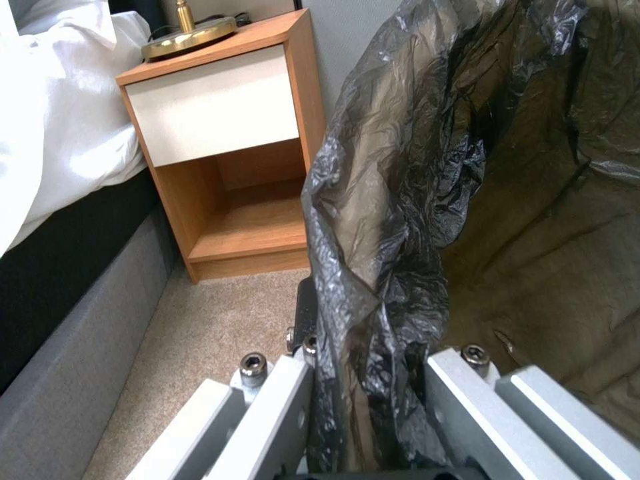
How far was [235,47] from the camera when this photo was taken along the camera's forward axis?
0.59 meters

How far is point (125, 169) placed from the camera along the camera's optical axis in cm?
66.8

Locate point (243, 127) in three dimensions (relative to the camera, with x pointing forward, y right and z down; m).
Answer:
(0.654, -0.152, -0.175)

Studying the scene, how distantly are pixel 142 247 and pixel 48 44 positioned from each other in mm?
340

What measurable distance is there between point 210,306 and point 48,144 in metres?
0.39

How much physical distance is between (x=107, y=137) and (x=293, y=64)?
1.268 feet

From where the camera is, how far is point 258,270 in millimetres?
821

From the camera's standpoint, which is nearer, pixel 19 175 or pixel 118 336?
pixel 19 175

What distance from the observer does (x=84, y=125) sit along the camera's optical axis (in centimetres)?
59.3

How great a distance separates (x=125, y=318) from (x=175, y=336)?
4.14 inches

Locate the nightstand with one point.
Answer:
[220,153]

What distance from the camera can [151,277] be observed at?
0.79 metres

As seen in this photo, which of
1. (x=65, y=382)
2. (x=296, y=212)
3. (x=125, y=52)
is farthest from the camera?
(x=296, y=212)

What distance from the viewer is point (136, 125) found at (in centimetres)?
67.6

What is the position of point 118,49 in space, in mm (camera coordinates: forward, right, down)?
(673, -419, -305)

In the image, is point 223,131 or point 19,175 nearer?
point 19,175

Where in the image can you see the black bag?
(380, 267)

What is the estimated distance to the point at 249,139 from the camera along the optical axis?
0.66 metres

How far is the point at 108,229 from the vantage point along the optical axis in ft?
2.17
